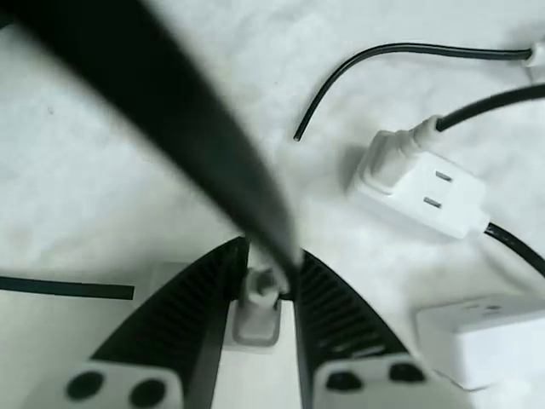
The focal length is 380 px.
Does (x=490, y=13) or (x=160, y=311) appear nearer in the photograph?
(x=160, y=311)

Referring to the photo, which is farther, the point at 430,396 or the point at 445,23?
the point at 445,23

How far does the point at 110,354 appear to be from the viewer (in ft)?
0.275

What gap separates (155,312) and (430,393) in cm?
6.6

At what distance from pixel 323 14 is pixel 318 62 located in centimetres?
2.8

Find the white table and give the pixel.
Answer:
[102,196]

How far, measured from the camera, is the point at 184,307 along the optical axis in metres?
0.101

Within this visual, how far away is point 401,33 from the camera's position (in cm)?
20.8

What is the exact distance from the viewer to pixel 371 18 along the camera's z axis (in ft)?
0.684

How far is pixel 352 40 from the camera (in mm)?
206

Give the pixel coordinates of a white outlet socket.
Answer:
(438, 196)

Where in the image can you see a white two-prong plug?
(255, 317)

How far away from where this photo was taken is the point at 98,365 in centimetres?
7.9

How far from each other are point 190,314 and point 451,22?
206 millimetres

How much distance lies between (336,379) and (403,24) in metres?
0.195

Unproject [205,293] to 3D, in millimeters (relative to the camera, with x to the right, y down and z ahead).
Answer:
(-21, 25, 107)

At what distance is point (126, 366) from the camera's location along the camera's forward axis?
0.079 metres

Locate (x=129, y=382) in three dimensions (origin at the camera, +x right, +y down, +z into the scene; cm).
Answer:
(-2.9, 3.4, 7.4)

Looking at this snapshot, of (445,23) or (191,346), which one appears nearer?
(191,346)

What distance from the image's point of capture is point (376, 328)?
95 millimetres
